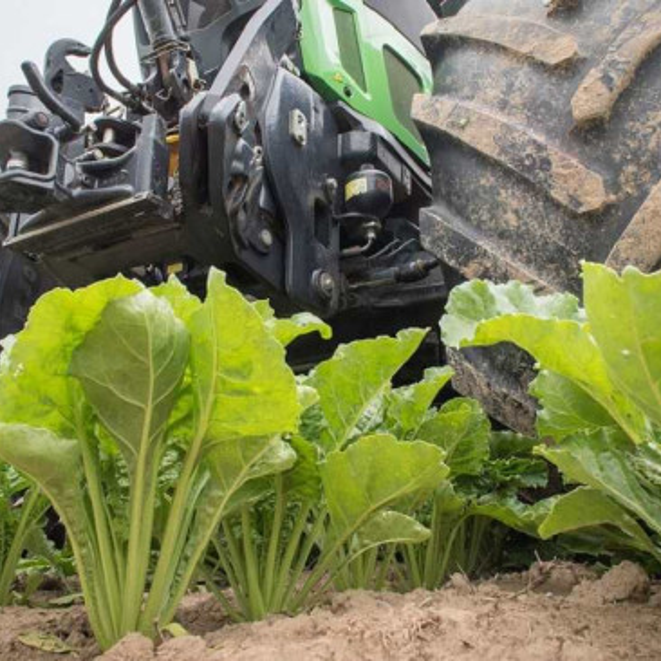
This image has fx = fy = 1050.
Prompt: What depth would a depth sensor at the camera report for the sugar beet plant at 143,430, in inches? No need to be exact.
Response: Approximately 39 inches

